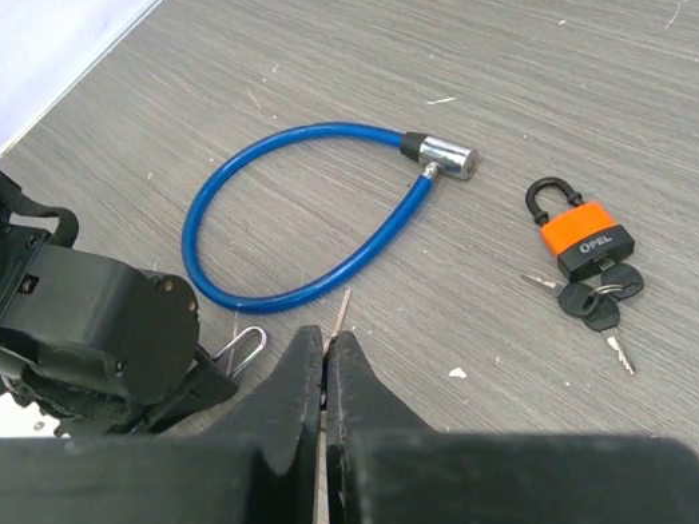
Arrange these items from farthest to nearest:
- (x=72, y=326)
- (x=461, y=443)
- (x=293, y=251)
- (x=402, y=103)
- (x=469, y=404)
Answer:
(x=402, y=103), (x=293, y=251), (x=469, y=404), (x=72, y=326), (x=461, y=443)

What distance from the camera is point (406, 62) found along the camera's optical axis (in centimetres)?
53.4

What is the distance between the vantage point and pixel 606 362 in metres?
0.36

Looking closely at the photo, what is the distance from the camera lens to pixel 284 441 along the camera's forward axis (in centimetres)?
7.6

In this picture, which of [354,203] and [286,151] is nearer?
[354,203]

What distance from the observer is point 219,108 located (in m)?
0.58

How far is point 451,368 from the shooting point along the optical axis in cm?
38.6

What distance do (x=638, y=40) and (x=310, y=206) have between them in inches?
11.55

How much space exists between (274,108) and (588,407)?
1.255 feet

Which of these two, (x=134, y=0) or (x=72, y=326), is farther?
(x=134, y=0)

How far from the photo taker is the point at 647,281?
1.227ft

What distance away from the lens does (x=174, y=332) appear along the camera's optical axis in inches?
9.98

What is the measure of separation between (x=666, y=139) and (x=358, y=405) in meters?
0.41

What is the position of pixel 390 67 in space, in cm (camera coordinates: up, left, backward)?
(17.9, -3.8, -53.7)

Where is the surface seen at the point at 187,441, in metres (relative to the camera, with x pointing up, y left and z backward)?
(-0.011, 0.010, -0.034)

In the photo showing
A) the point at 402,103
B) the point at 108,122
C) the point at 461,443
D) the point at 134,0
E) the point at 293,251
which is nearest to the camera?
the point at 461,443

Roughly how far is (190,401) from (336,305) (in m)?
0.13

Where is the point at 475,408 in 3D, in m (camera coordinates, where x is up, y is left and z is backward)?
(-0.093, -0.080, -0.369)

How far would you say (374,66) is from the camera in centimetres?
54.4

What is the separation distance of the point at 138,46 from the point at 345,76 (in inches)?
11.64

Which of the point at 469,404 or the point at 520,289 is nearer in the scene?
the point at 469,404

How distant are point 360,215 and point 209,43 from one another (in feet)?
1.04

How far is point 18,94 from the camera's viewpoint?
0.74m
